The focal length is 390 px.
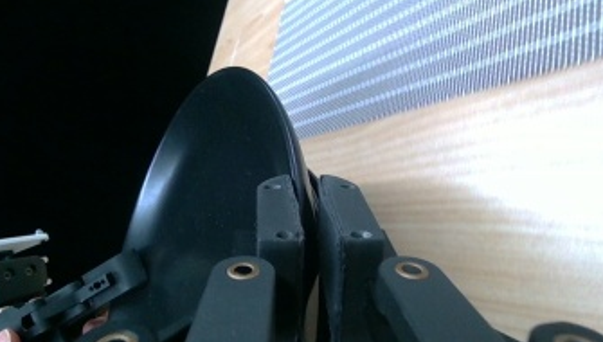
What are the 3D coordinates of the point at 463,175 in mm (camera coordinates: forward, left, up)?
(168, -67, -2)

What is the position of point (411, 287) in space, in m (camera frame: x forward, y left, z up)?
(0.067, -0.019, -0.020)

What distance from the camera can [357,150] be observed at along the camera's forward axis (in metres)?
0.23

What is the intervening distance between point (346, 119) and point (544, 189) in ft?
0.40

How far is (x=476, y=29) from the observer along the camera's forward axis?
186mm

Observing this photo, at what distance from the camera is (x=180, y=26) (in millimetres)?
1187

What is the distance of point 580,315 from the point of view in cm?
12.1

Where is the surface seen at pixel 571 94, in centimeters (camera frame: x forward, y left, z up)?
(14.4, -9.4, 2.7)

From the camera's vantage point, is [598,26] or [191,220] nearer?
[598,26]

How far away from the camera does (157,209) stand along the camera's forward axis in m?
0.26

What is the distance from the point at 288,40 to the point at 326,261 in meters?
0.29

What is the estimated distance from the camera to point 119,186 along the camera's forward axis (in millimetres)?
1060

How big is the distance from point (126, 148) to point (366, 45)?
98.5 cm

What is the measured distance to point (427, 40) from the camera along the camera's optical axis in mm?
209

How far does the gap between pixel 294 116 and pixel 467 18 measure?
0.14m

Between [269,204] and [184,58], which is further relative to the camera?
[184,58]

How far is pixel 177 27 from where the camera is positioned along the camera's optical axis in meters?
1.18

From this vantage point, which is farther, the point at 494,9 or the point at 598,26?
the point at 494,9

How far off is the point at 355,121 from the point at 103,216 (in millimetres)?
996

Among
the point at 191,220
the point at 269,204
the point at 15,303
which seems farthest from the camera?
the point at 15,303

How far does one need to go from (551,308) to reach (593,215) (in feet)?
0.10

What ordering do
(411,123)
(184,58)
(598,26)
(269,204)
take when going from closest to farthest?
(269,204), (598,26), (411,123), (184,58)

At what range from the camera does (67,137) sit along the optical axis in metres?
0.98
